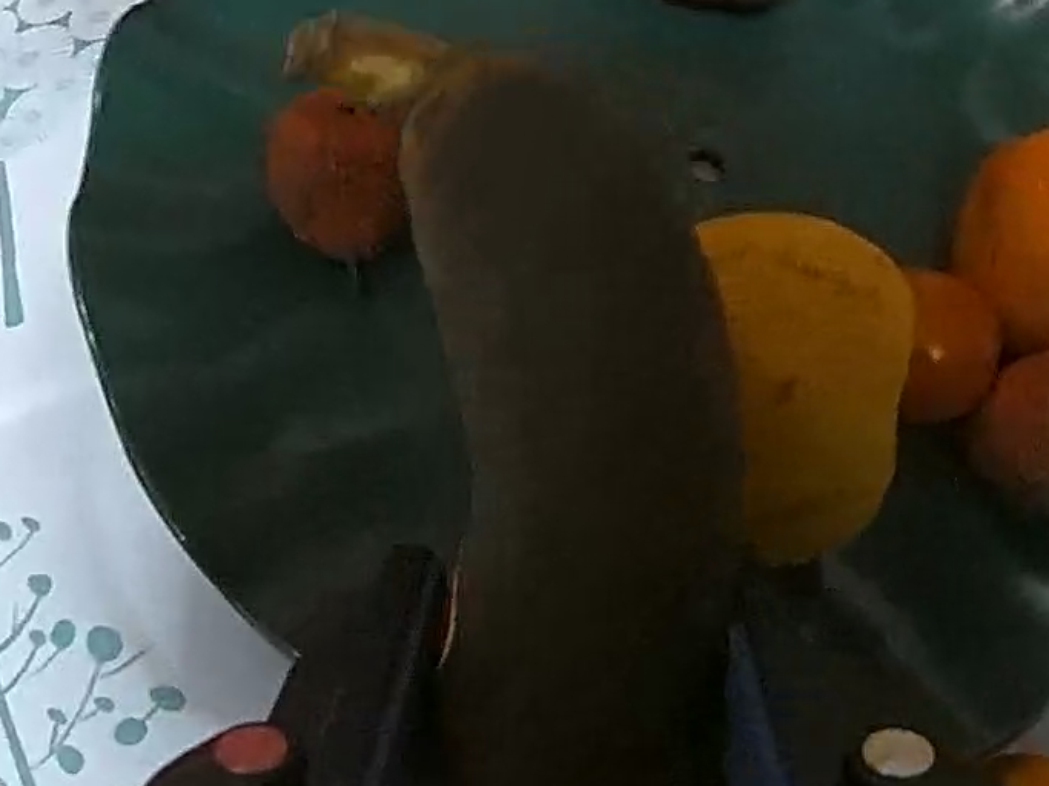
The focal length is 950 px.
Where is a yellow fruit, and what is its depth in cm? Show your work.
Pixel: (814, 304)
Endpoints: (798, 215), (848, 538)
Span in the image = √((848 - 798)² + (538 - 215)²) = 327 px
Real span ≈ 5.0 cm
Depth = focal length · real span / span in the image = 950 · 5.0 / 327 = 14.5 cm
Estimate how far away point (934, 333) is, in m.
0.16
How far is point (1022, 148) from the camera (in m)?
0.17
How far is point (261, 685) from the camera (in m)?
0.15
